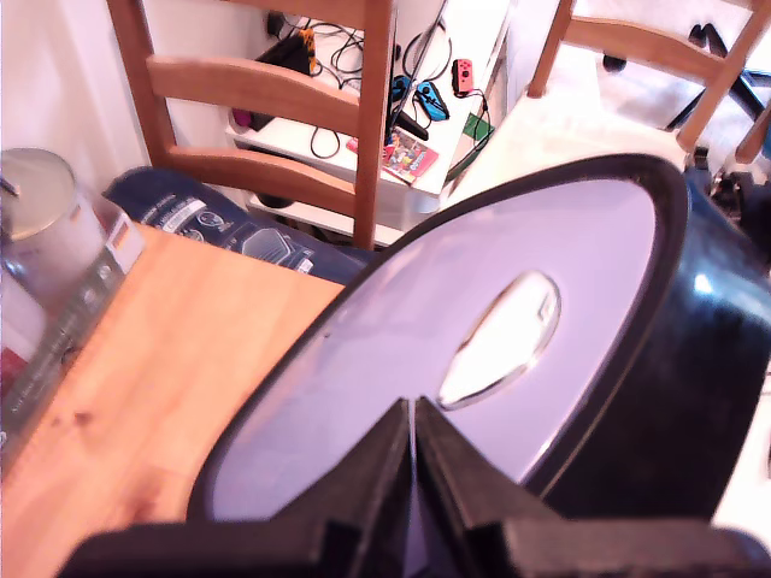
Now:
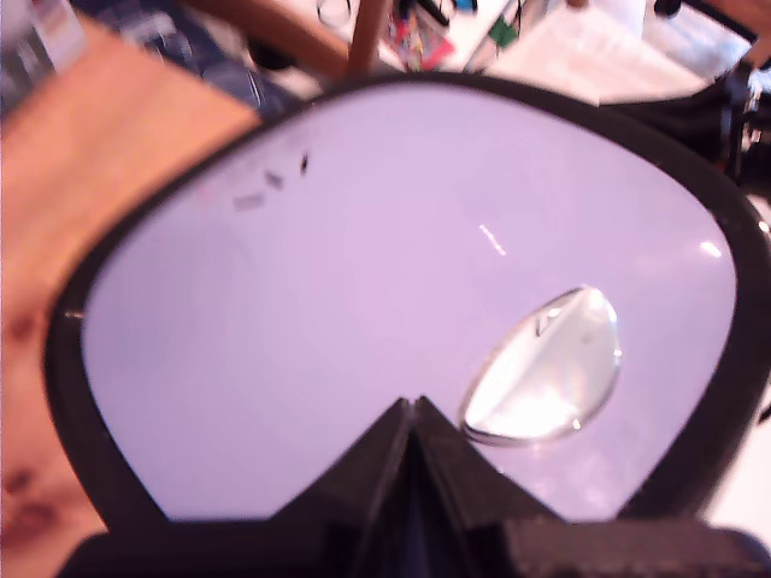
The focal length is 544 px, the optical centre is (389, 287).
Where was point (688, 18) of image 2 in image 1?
[636, 68]
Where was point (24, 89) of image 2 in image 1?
[102, 296]
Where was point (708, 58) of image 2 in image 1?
[666, 98]
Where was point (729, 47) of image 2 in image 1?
[682, 84]
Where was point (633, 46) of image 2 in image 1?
[596, 118]
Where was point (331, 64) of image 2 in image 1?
[340, 201]
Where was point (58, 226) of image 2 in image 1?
[151, 408]
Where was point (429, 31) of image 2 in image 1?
[412, 145]
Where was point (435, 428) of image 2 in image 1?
on the gripper
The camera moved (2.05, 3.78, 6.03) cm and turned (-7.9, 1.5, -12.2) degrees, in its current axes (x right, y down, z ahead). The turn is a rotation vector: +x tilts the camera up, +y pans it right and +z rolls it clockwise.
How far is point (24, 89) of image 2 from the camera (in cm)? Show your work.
Same point in image 1: (102, 296)
Lens distortion: small
With the camera's turn undone = (102, 296) rotated by (7.9, -1.5, 12.2) degrees = (92, 156)
Disparity in x = 92 - 24 = 68 px
Pixels from centre = 92 - 389 = -297 px
Depth = (focal length * move right - pixels from centre * move ahead) / disparity = (544 * 2.05 - (-297) * 6.03) / 68 = (1115.2 - (-1790.91)) / 68 = 2906.11 / 68 = 42.7 cm
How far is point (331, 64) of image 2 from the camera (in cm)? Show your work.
Same point in image 1: (340, 201)
Lens distortion: small
With the camera's turn undone = (340, 201) rotated by (7.9, -1.5, 12.2) degrees = (352, 112)
Disparity in y = 112 - 64 = 48 px
Pixels from centre = 112 - 287 = -175 px
Depth = (focal length * move down - pixels from centre * move ahead) / disparity = (544 * 3.78 - (-175) * 6.03) / 48 = (2056.32 - (-1055.25)) / 48 = 3111.57 / 48 = 64.8 cm
